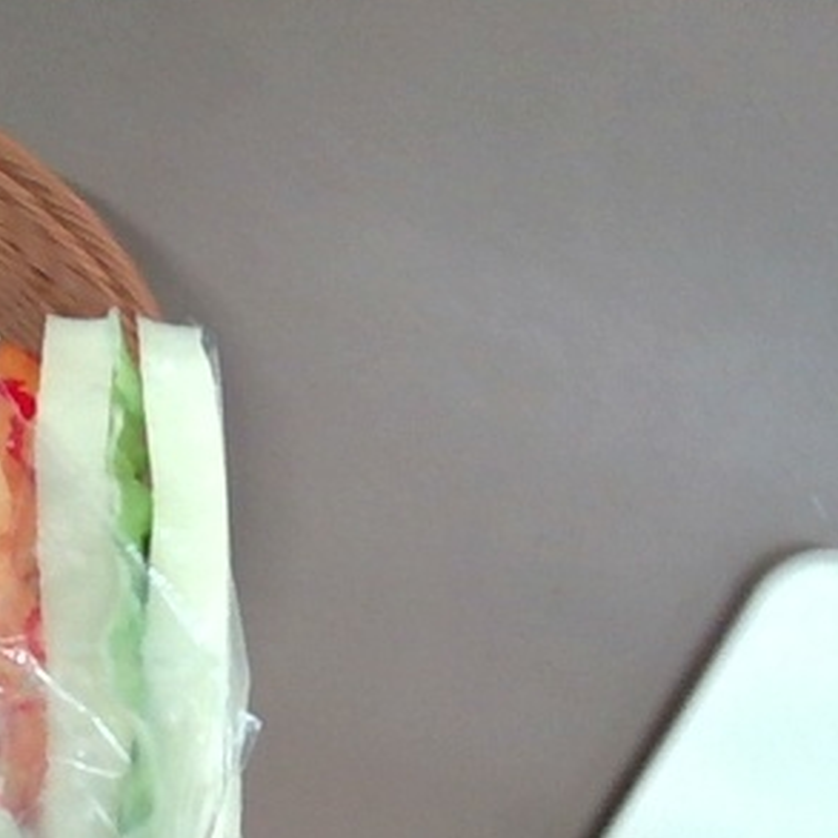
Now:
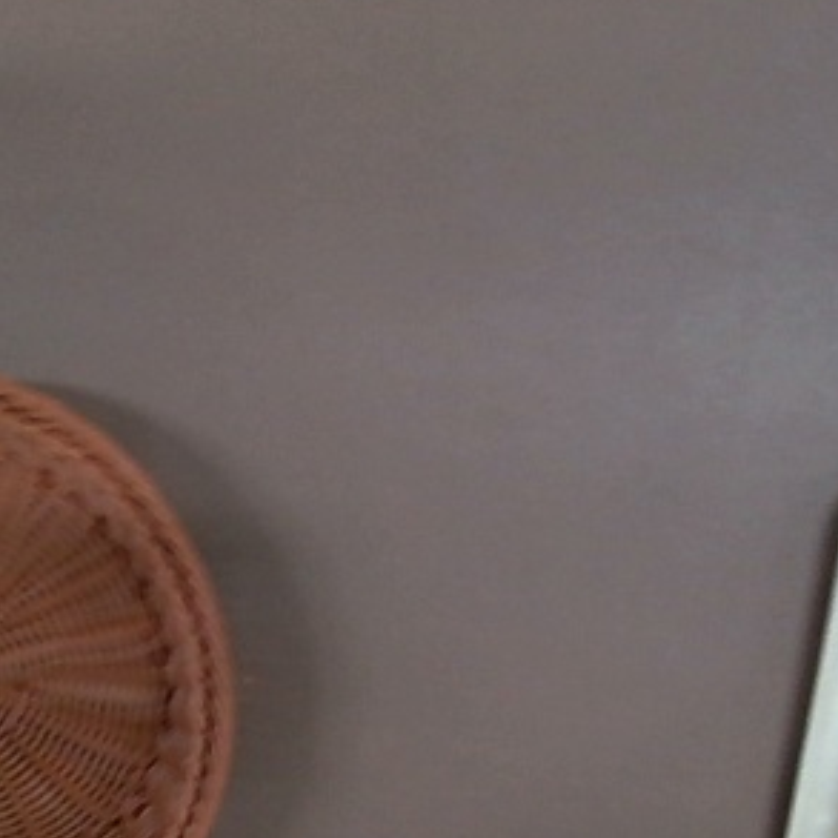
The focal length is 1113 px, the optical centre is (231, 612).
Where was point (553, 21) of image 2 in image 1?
[696, 15]
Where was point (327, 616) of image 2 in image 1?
[273, 515]
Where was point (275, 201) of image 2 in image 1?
[370, 85]
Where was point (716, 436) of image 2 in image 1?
[682, 468]
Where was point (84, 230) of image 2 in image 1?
[164, 33]
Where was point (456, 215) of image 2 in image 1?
[535, 171]
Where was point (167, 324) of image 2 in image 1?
[216, 168]
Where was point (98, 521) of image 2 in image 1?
hidden
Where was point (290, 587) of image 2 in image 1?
[247, 476]
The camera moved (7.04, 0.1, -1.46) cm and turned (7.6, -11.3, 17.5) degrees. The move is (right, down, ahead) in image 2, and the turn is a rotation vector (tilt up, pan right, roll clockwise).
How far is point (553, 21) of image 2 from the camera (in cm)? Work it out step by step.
Match in image 1: (696, 15)
Lens distortion: small
Corrected for the turn = (696, 15) rotated by (-7.6, 11.3, -17.5) degrees = (739, 5)
Parallax in x = 739 - 553 = 186 px
Pixels from centre = 739 - 231 = 508 px
Depth = (focal length × move right - pixels from centre × move ahead) / parallax = (1113 × 7.04 - 508 × (-1.46)) / 186 = (7835.52 - (-741.68)) / 186 = 8577.2 / 186 = 46.1 cm
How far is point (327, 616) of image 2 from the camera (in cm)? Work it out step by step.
Match in image 1: (273, 515)
Lens distortion: small
Corrected for the turn = (273, 515) rotated by (-7.6, 11.3, -17.5) degrees = (484, 618)
Parallax in x = 484 - 327 = 157 px
Pixels from centre = 484 - 231 = 253 px
Depth = (focal length × move right - pixels from centre × move ahead) / parallax = (1113 × 7.04 - 253 × (-1.46)) / 157 = (7835.52 - (-369.38)) / 157 = 8204.9 / 157 = 52.3 cm
